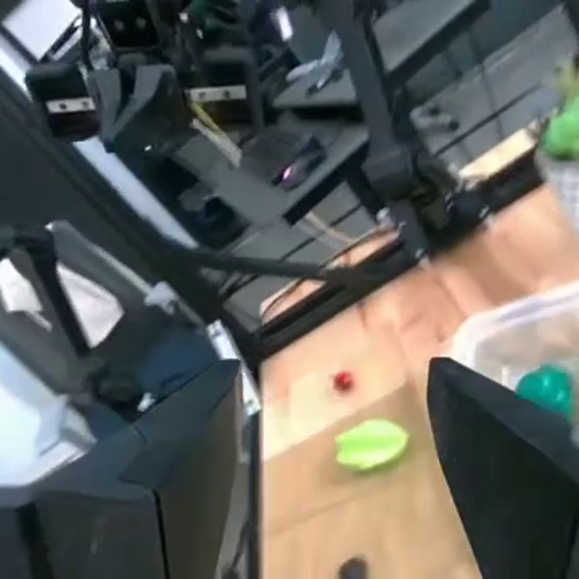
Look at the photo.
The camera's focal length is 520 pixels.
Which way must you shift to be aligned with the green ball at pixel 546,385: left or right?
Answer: Right
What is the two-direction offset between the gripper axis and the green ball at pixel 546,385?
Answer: 20.4 cm right, then 17.4 cm down
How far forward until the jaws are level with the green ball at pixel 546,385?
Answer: 29.0 cm
